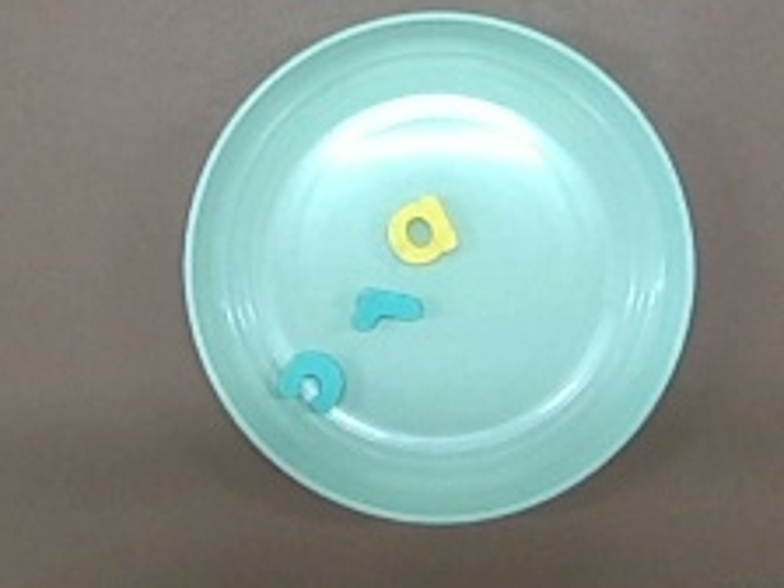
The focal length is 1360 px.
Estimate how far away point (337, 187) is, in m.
0.544
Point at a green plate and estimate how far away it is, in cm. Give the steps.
Location: (477, 407)
Opposite edges: (187, 267), (691, 267)
Size in the image = 691 - 187 = 504 px
Real size ≈ 19.6 cm
Distance from the camera = focal length × real size / size in the image = 1360 × 19.6 / 504 = 52.9 cm
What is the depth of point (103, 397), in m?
0.548
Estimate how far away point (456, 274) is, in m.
0.543
